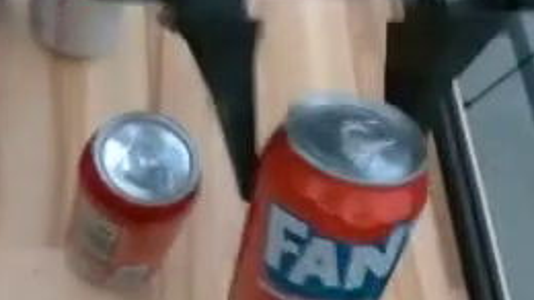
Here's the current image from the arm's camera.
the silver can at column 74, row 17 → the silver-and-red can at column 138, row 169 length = 0.17 meters.
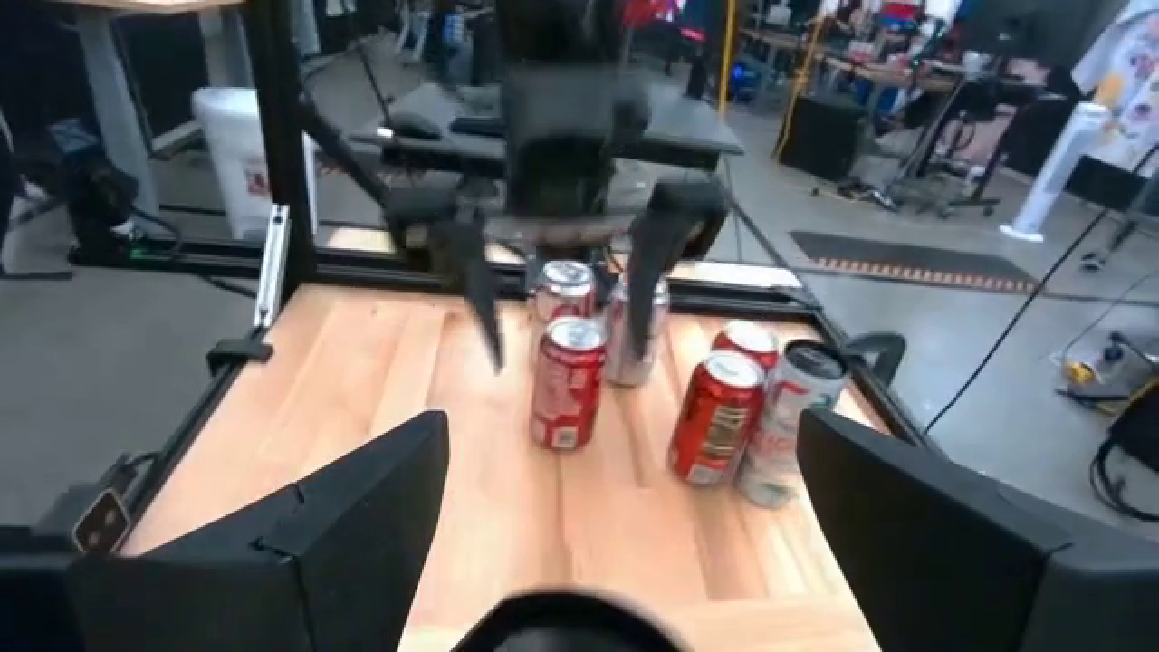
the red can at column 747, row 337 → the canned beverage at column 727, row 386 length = 0.08 meters.
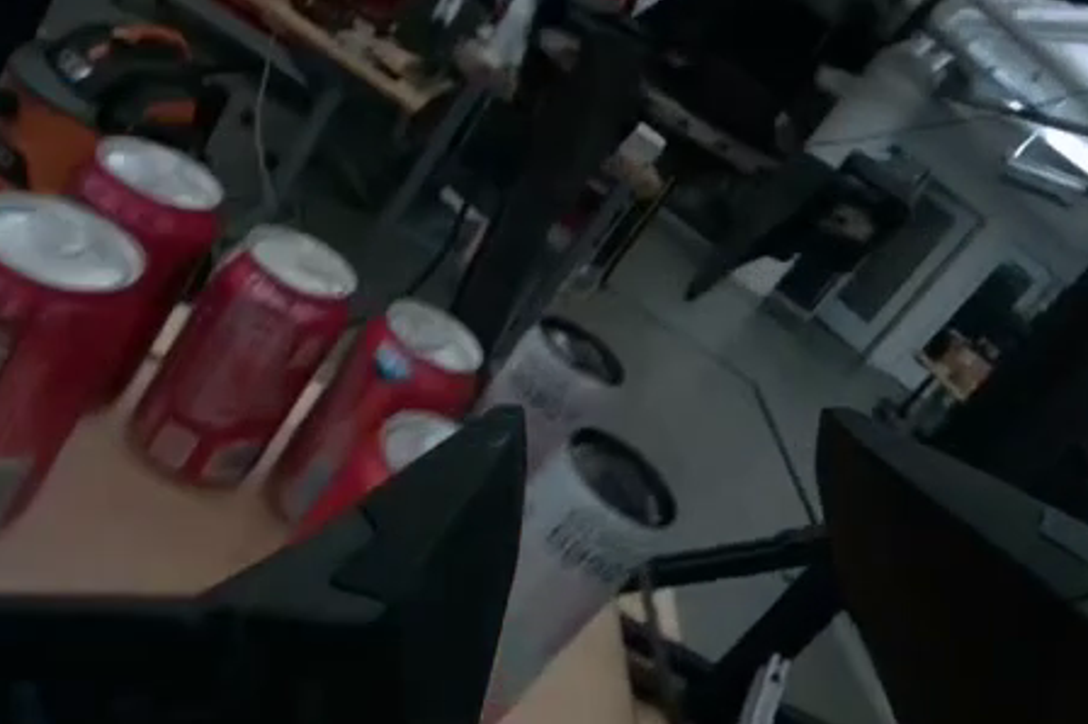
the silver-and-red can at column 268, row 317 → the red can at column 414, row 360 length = 0.07 meters.
